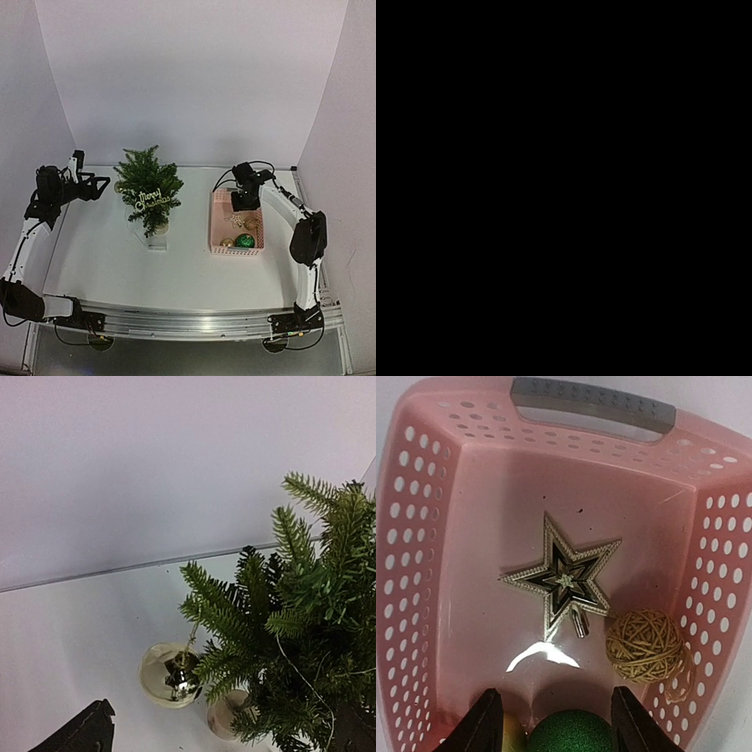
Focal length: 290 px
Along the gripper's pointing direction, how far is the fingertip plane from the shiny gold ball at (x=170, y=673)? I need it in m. Approx. 0.097 m.
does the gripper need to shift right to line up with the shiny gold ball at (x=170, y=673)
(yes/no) No.
